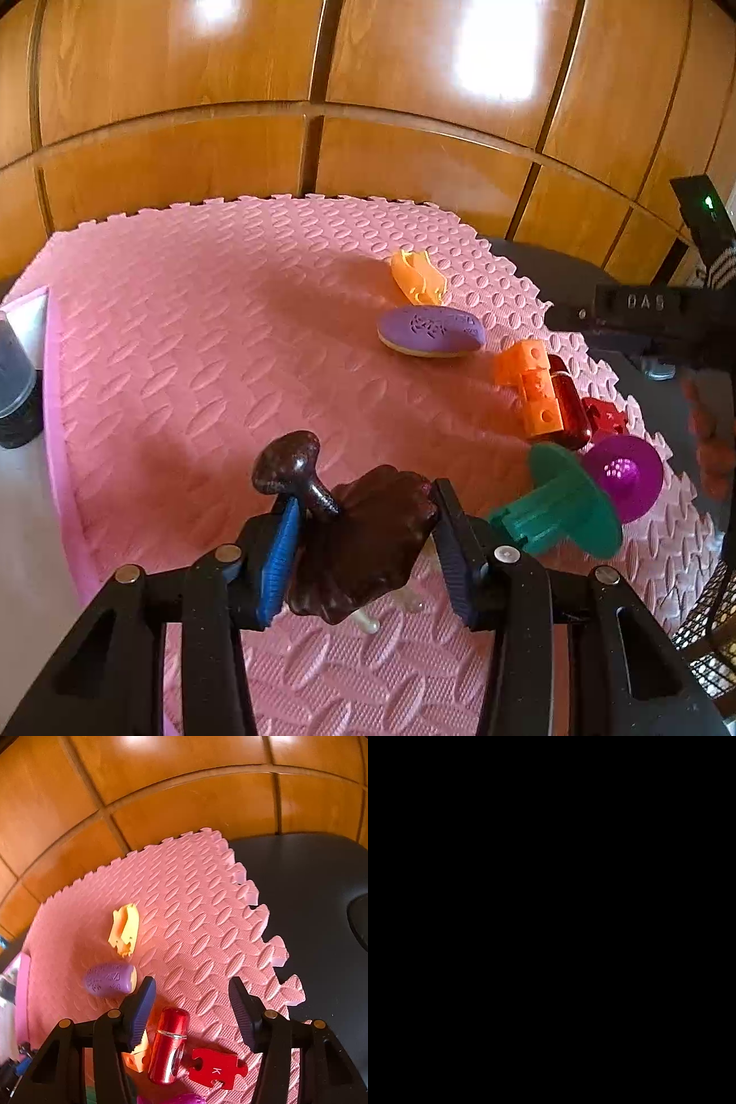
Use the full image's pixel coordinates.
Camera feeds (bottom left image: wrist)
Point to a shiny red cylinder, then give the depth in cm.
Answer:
(170,1045), 10.9 cm

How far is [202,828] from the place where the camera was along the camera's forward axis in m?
0.366

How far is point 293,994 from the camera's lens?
0.124 meters

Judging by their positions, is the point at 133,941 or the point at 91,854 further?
the point at 91,854

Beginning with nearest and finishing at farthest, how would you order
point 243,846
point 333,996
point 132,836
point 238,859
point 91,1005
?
point 333,996
point 91,1005
point 238,859
point 243,846
point 132,836

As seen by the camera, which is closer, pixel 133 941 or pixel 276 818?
pixel 133 941

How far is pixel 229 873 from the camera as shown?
243 mm

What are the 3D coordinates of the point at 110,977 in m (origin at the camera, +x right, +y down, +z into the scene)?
(-0.076, 0.057, 0.161)

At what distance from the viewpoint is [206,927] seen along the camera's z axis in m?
0.197

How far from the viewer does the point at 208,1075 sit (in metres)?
0.091

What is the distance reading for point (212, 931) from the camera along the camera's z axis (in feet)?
0.630

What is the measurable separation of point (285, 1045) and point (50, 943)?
401 millimetres

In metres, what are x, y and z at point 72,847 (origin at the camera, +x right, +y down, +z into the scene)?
(-0.283, -0.191, 0.351)

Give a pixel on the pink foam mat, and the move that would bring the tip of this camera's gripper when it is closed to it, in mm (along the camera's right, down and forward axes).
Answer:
(184,906), offset (-6, -64, 102)

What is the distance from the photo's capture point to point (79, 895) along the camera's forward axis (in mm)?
352

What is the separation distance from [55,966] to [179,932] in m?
0.234

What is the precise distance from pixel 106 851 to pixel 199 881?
280 millimetres

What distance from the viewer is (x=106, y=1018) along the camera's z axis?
69 millimetres

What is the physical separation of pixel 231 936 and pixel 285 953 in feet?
0.198

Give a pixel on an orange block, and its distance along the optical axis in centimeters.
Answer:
(136, 1056), 10.6 centimeters
